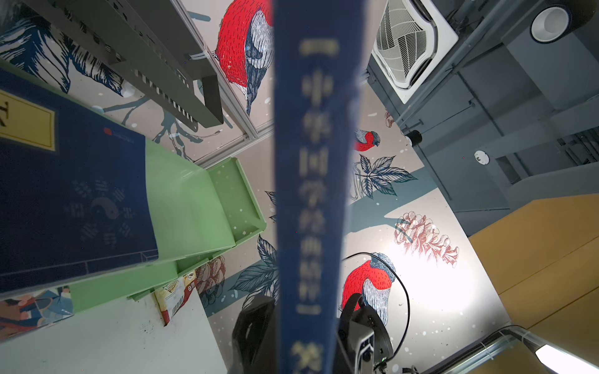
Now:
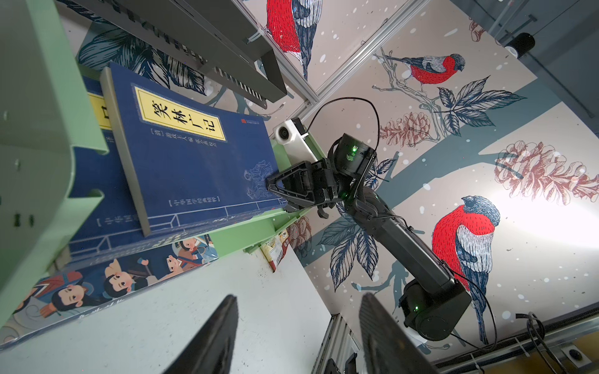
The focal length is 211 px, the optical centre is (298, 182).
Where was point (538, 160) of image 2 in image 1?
[422, 229]
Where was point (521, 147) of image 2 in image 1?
[412, 216]
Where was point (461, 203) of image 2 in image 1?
[369, 258]
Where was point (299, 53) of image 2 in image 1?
[245, 88]
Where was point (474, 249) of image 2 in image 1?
[375, 303]
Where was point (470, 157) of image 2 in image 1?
[378, 218]
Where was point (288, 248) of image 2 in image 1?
[192, 292]
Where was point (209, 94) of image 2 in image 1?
[127, 97]
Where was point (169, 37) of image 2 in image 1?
[73, 15]
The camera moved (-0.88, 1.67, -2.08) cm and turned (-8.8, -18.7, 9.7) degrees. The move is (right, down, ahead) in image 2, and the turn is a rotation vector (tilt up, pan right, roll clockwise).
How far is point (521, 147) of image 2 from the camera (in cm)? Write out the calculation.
In image 1: (412, 216)
Lens distortion: small
Without the rotation = (412, 216) rotated by (8.8, 18.7, -9.7) degrees = (526, 156)
Parallax in y = 156 - 147 = 9 px, too small to triangulate
Depth: about 61.6 cm
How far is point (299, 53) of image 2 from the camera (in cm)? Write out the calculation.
In image 1: (245, 88)
Lens distortion: small, but non-square pixels can throw off triangulation
Depth: about 63.5 cm
